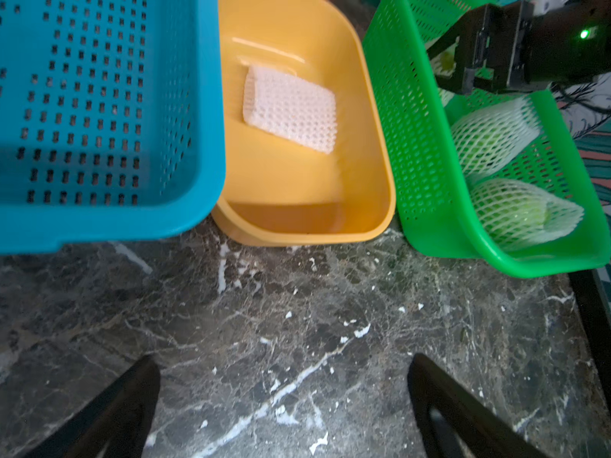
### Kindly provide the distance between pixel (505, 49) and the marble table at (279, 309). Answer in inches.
Around 11.8 in.

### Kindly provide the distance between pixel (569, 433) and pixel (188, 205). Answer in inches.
Around 20.2 in.

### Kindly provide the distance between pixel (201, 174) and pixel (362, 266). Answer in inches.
Around 8.1 in.

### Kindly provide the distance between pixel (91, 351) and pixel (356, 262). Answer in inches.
Around 9.0 in.

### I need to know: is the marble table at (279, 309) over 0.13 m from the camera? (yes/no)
yes

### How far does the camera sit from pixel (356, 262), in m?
It's roughly 0.276 m from the lens.

